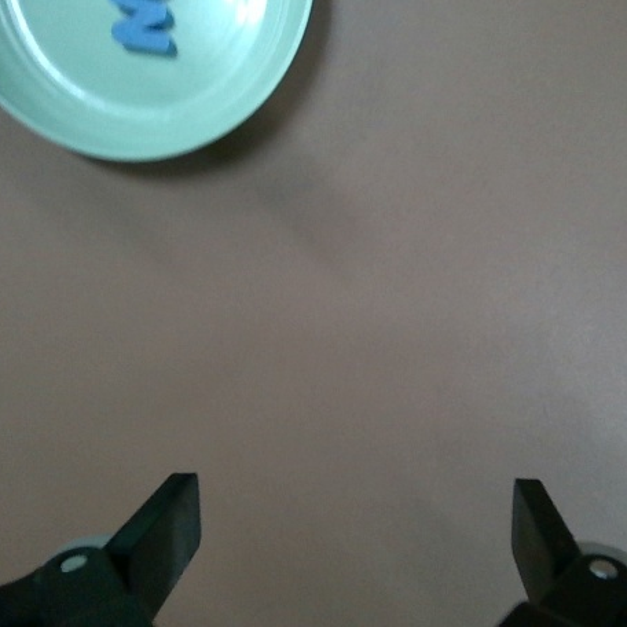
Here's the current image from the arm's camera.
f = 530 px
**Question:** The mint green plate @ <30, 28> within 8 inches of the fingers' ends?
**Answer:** nope

